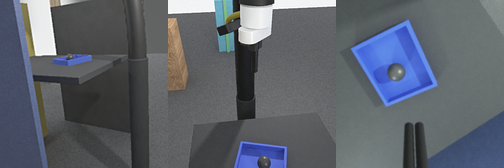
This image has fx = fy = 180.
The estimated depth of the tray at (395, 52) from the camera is 0.408 m.
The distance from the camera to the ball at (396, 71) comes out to 0.383 m.
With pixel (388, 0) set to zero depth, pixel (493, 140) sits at 0.356 m.
